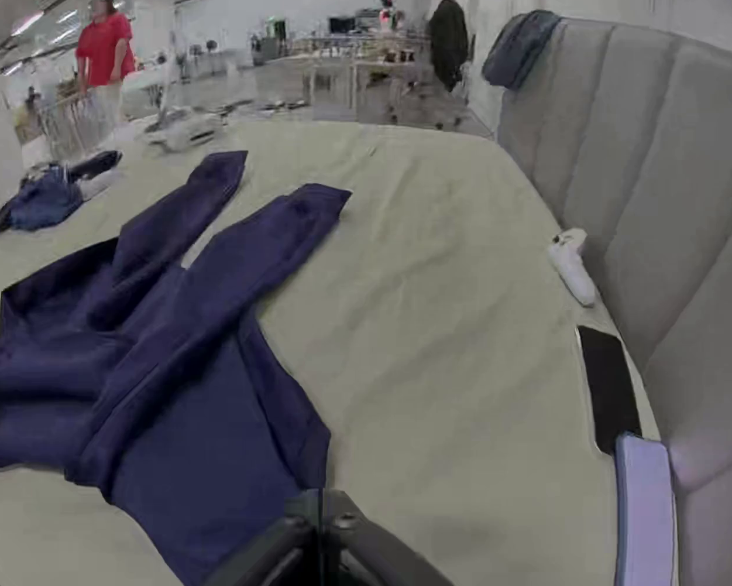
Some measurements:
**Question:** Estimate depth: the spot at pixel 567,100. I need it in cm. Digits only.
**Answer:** 43.5

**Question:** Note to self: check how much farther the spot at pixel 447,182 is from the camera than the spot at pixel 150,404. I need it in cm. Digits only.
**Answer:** 37.3

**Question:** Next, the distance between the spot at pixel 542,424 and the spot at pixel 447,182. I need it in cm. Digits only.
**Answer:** 47.2

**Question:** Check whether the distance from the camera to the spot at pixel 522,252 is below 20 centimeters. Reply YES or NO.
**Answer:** NO.

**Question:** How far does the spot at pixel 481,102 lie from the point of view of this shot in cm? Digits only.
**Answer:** 263.4

